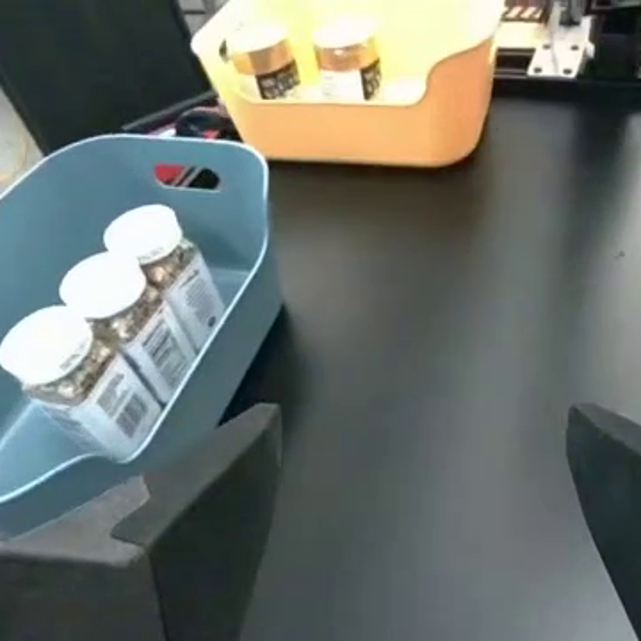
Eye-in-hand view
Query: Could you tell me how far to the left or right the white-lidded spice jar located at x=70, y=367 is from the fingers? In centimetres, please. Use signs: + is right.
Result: -17.7
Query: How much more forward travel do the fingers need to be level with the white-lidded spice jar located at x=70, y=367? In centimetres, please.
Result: 19.0
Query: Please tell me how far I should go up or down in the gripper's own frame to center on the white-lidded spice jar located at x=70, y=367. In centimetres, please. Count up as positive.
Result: -7.3
